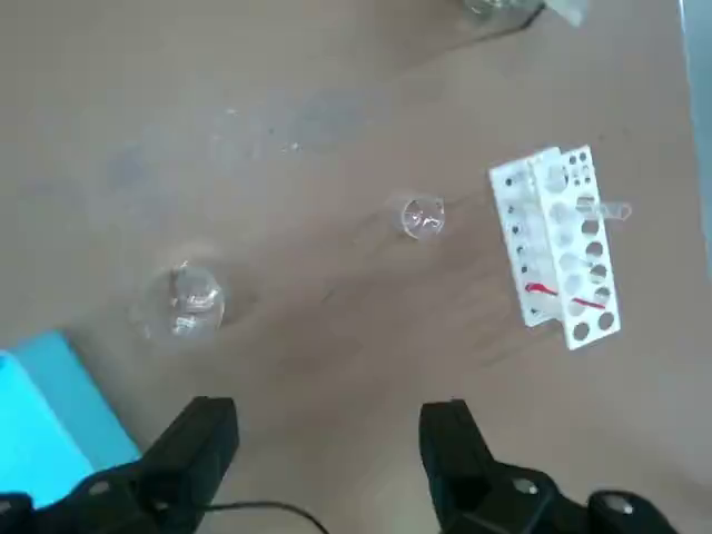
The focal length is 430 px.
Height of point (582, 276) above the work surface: 9.7 cm
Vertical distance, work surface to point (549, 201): 9.6 cm
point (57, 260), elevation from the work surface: 0.0 cm
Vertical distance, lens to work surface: 50.5 cm
